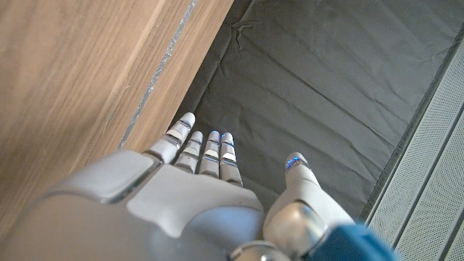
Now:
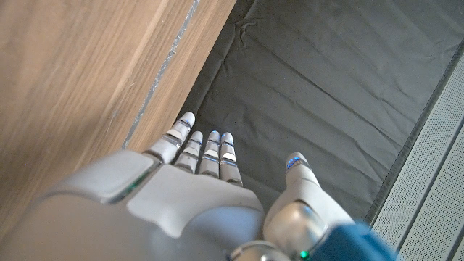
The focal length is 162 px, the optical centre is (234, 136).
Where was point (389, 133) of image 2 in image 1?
[383, 133]
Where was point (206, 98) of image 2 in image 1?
[202, 99]
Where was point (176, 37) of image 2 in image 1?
[171, 40]
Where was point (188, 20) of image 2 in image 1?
[183, 24]
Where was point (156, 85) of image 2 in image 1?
[151, 88]
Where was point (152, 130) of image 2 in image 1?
[148, 131]
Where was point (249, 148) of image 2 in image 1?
[245, 149]
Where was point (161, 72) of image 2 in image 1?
[156, 75]
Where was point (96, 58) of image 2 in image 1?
[92, 62]
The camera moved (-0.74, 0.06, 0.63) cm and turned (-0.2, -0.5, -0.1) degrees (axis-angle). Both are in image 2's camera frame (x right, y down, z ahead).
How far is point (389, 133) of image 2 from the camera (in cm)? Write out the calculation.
Match in image 1: (383, 133)
Lens distortion: small
With the camera's turn undone = (383, 133) rotated by (0.2, 0.5, 0.1) degrees = (386, 133)
Shift in x = 386 − 389 = -3 px, too small to triangulate
Estimated depth ≈ 62.5 cm
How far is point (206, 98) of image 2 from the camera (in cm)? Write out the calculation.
Match in image 1: (202, 99)
Lens distortion: small
With the camera's turn undone = (202, 99) rotated by (0.2, 0.5, 0.1) degrees = (204, 98)
Shift in x = 204 − 206 = -2 px, too small to triangulate
Estimated depth ≈ 53.2 cm
